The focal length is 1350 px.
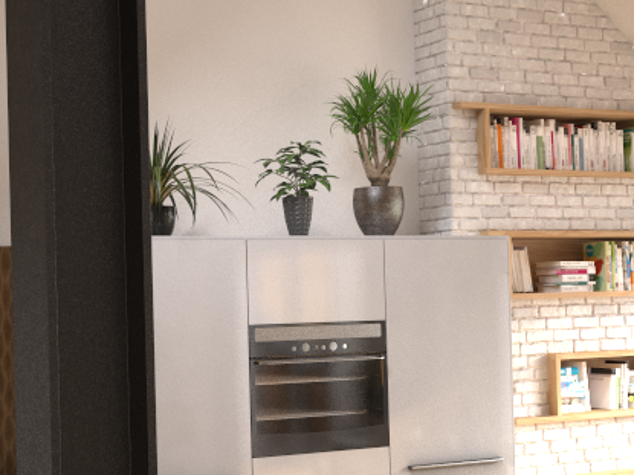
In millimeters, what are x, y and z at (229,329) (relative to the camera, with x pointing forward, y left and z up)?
(6025, 390, -410)

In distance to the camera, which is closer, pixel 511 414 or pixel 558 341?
pixel 511 414

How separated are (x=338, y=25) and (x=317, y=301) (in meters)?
1.80

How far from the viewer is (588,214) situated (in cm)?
782

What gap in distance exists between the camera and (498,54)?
7534mm

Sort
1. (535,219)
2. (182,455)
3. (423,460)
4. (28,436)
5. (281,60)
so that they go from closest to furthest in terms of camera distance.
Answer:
(28,436)
(182,455)
(423,460)
(281,60)
(535,219)

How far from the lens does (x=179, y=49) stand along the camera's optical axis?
6840mm

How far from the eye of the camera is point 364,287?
6.41 metres

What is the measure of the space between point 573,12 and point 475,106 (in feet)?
3.15

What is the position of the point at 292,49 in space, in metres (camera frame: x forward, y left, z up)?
(7.19, 0.13, 0.99)

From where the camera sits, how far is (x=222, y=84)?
6.96m

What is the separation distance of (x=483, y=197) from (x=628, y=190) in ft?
3.45

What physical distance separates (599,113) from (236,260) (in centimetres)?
273

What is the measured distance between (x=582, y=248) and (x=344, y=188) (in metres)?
1.69

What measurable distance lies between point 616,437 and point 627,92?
1985mm

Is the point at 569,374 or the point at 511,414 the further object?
the point at 569,374

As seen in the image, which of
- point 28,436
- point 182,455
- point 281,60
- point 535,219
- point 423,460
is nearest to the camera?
point 28,436

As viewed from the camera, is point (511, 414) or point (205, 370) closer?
point (205, 370)

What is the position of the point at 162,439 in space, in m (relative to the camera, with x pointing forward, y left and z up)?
(5.82, 0.67, -0.88)

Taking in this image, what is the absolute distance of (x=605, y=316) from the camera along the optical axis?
25.7 ft

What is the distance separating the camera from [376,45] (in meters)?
7.47

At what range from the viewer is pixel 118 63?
5.61 feet

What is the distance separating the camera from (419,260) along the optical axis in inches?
259
